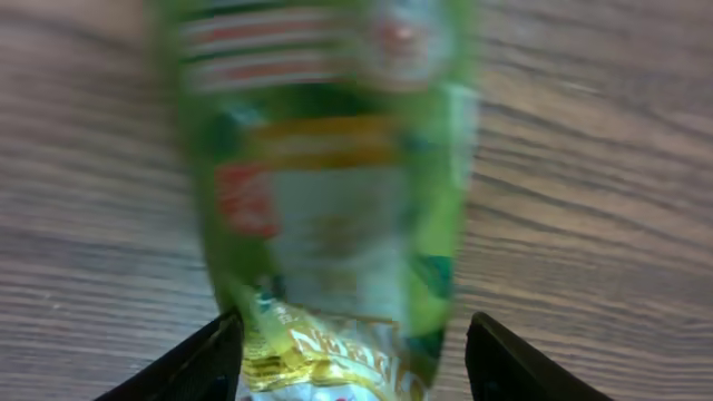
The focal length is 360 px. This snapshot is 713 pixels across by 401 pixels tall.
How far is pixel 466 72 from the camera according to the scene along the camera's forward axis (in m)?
0.105

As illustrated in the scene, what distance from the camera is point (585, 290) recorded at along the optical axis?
0.446ft

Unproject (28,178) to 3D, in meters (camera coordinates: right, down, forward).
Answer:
(-0.091, -0.006, 0.101)

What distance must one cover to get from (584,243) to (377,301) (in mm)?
80

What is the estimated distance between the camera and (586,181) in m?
0.121

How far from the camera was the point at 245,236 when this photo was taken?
102 mm

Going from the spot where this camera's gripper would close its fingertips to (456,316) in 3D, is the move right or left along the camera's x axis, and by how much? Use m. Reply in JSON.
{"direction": "right", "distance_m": 0.038}

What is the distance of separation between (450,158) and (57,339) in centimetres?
14.0

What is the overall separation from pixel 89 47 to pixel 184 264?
65 millimetres

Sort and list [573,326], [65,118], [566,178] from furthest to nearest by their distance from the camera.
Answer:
[573,326], [566,178], [65,118]

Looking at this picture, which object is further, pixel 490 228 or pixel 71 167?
pixel 490 228

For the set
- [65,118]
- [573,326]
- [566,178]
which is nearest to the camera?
[65,118]

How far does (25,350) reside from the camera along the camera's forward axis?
11.7 centimetres

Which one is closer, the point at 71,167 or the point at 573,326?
the point at 71,167

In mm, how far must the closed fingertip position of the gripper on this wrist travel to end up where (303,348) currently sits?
20

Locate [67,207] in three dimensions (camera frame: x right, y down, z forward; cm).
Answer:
(-8.3, 0.3, 10.4)

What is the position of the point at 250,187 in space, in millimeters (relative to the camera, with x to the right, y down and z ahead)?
(-28, -3, 99)

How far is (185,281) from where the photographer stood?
0.116 metres

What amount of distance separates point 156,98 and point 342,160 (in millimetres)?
53

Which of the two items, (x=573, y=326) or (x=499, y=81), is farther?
(x=573, y=326)

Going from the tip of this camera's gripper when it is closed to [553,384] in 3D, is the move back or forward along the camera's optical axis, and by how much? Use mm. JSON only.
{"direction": "back", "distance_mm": 36}

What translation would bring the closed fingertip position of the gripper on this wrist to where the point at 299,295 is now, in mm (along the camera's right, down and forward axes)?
(-15, -7, 9)

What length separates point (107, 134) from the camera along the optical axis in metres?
0.099

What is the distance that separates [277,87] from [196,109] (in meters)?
0.023

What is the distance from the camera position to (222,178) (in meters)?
0.100

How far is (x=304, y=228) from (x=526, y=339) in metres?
0.101

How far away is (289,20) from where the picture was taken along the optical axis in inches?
3.71
